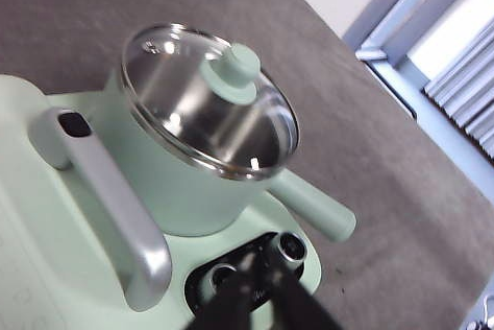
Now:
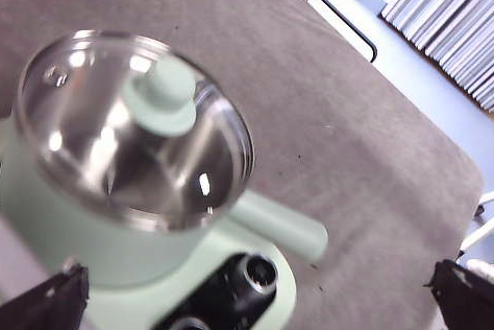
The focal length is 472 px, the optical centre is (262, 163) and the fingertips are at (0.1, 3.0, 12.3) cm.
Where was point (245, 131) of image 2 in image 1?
[293, 120]
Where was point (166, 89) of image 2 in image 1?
[238, 64]
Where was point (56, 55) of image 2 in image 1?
[153, 37]
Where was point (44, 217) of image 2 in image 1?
[127, 155]
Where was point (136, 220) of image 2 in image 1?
[201, 161]
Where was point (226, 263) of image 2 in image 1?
[261, 237]
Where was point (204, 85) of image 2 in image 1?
[264, 79]
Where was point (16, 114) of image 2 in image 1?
[119, 70]
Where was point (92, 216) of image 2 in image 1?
[168, 153]
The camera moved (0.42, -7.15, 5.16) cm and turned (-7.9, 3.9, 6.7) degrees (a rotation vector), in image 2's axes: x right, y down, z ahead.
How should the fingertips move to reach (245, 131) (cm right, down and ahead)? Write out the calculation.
Match in image 1: (293, 120)
Lens distortion: small
Corrected for the turn = (293, 120) rotated by (7.9, -3.9, -6.7) degrees = (252, 52)
Disparity in y = 52 - 131 = -79 px
Pixels from centre = 52 - 163 = -111 px
Depth = (focal length * move down - pixels from centre * move ahead) / disparity = (472 * (-7.15) - (-111) * 5.16) / (-79) = (-3374.8 - (-572.76)) / (-79) = -2802.04 / (-79) = 35.5 cm
Right of the camera = (x - centre x) * depth / focal length = (245 - 262) * 35.5 / 472 = -1.3 cm
Down from the camera = (y - centre y) * depth / focal length = (131 - 163) * 35.5 / 472 = -2.4 cm
Offset = (right, down, depth) - fingertips = (-1.3, -2.4, 35.5) - (0.1, 3.0, 12.3) = (-1.4, -5.4, 23.2) cm
Is that point where the fingertips would close? no
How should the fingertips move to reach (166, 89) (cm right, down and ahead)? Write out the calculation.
Match in image 1: (238, 64)
Lens distortion: small
Corrected for the turn = (238, 64) rotated by (7.9, -3.9, -6.7) degrees = (188, -2)
Disparity in y = -2 - 89 = -91 px
Pixels from centre = -2 - 163 = -165 px
Depth = (focal length * move down - pixels from centre * move ahead) / disparity = (472 * (-7.15) - (-165) * 5.16) / (-91) = (-3374.8 - (-851.4)) / (-91) = -2523.4 / (-91) = 27.7 cm
Right of the camera = (x - centre x) * depth / focal length = (166 - 262) * 27.7 / 472 = -5.6 cm
Down from the camera = (y - centre y) * depth / focal length = (89 - 163) * 27.7 / 472 = -4.3 cm
Offset = (right, down, depth) - fingertips = (-5.6, -4.3, 27.7) - (0.1, 3.0, 12.3) = (-5.7, -7.3, 15.4) cm
Is that point where the fingertips would close? no
